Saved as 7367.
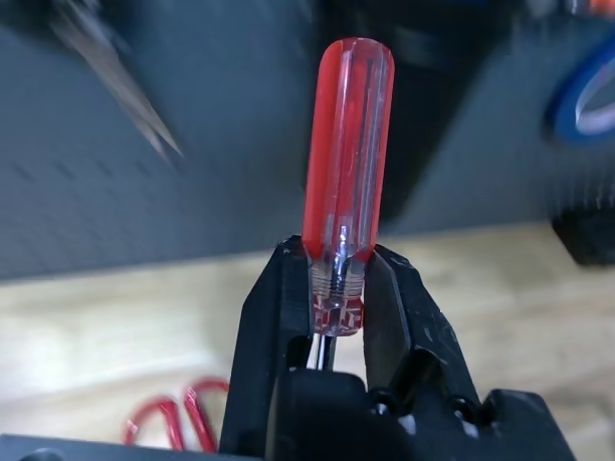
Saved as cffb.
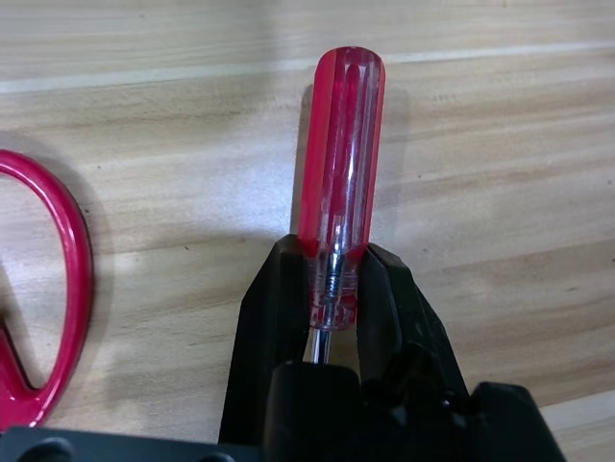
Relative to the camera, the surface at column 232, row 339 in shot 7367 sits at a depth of 37.6 cm.
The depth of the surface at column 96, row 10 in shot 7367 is 17.8 cm.
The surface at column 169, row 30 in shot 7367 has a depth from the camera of 19.6 cm.
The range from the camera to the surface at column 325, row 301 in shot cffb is 10.8 cm.
